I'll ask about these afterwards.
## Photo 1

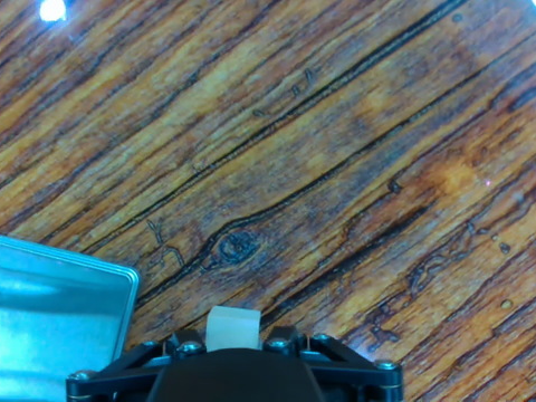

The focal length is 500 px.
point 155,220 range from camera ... 12.2 in.
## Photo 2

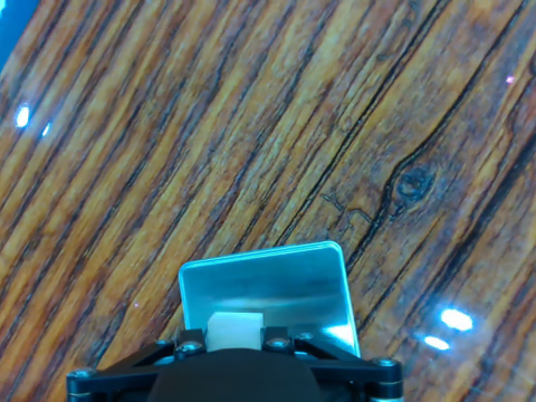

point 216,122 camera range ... 13.2 in.
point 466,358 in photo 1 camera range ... 11.9 in.
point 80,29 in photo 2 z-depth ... 13.5 in.
